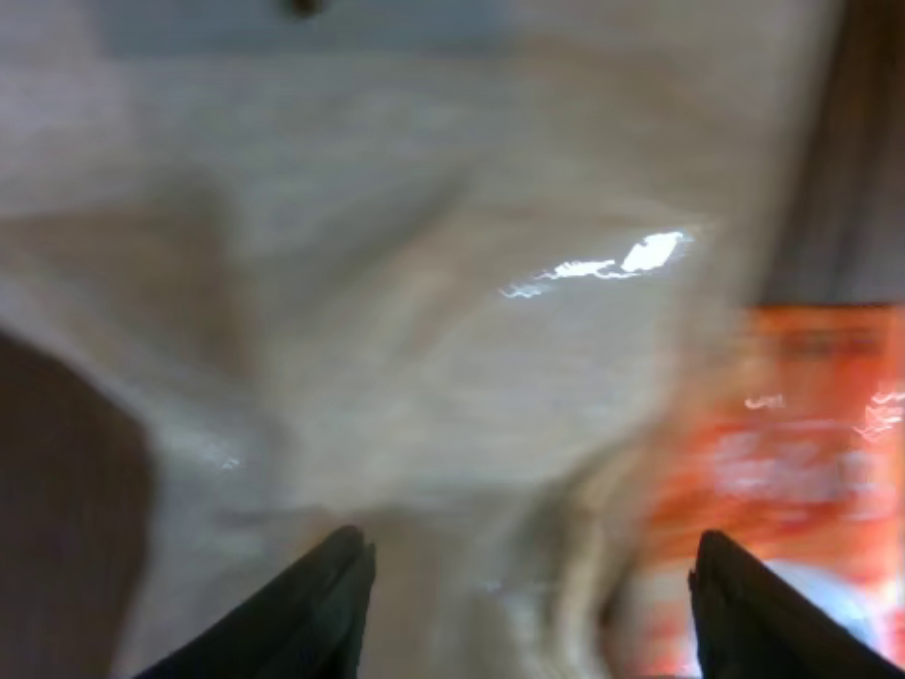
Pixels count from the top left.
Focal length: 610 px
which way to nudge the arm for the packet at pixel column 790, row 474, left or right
right

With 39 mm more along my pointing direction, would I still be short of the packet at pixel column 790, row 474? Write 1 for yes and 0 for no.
0

